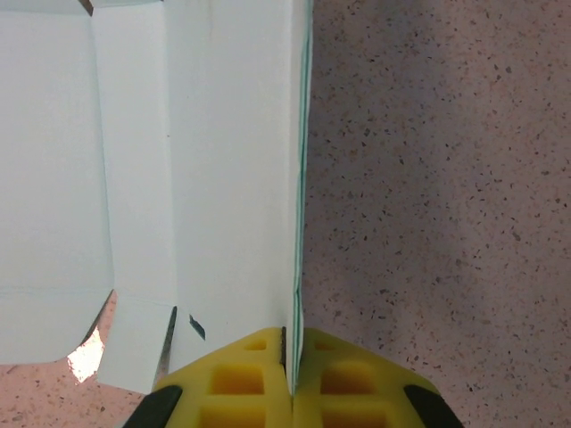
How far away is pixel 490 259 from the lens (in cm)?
22.4

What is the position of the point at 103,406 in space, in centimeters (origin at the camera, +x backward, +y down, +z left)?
(-19.5, 10.6, 10.3)

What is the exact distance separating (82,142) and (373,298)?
0.614ft

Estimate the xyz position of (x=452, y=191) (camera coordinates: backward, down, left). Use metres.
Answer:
(-0.221, -0.017, -0.105)

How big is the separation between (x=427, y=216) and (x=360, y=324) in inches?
3.11

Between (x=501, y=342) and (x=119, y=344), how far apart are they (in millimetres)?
235

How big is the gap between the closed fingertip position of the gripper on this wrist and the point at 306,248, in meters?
0.12

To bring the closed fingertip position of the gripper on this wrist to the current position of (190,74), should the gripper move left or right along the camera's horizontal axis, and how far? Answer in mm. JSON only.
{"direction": "left", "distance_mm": 47}

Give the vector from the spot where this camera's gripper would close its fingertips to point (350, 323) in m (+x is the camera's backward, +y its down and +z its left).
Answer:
(-0.120, 0.030, -0.037)

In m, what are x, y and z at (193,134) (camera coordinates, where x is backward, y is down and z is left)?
(-0.167, -0.040, 0.045)

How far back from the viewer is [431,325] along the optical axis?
21.9cm

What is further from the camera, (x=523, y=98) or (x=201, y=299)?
(x=523, y=98)

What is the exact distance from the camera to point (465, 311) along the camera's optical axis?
0.728 ft

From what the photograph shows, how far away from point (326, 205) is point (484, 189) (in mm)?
104

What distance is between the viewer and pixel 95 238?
18.9cm

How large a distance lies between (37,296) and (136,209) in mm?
73

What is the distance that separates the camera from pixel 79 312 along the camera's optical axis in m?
0.19

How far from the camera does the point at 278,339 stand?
8.2 cm

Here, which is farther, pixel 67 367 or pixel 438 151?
pixel 438 151

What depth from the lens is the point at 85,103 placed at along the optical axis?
0.596 ft

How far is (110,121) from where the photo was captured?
0.601 feet

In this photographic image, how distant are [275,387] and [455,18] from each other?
249 mm

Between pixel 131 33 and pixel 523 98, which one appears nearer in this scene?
pixel 131 33

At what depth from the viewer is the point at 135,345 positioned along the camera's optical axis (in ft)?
0.62

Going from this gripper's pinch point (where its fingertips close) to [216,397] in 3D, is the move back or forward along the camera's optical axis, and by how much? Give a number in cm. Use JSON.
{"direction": "back", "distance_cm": 3.3}
